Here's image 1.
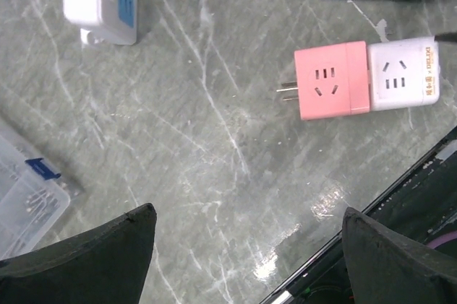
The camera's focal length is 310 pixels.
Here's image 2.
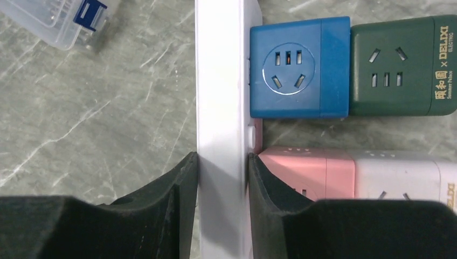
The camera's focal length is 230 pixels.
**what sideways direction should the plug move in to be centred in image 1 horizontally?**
Left.

